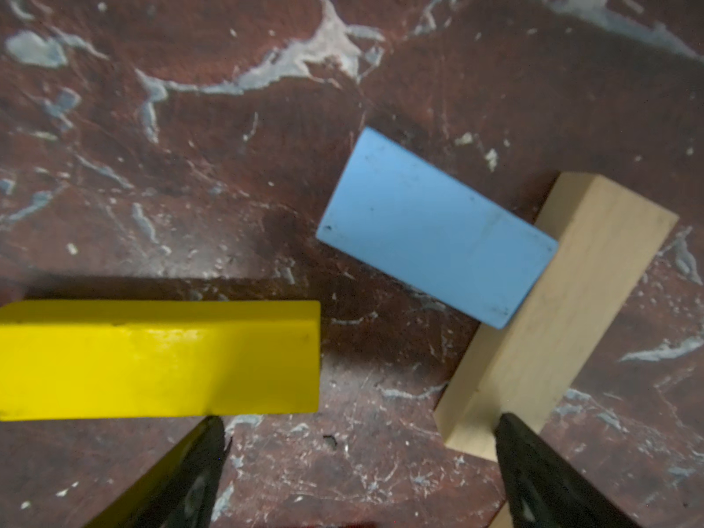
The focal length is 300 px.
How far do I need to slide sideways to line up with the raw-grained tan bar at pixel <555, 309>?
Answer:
right 5.8 cm
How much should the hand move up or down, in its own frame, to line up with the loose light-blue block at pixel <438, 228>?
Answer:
up 6.0 cm
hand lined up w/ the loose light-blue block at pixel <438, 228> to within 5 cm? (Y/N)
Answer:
N
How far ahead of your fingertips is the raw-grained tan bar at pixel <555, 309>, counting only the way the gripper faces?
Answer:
1.1 cm
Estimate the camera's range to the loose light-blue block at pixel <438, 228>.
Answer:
7.8 cm
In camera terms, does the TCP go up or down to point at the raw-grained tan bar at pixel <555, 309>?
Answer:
up
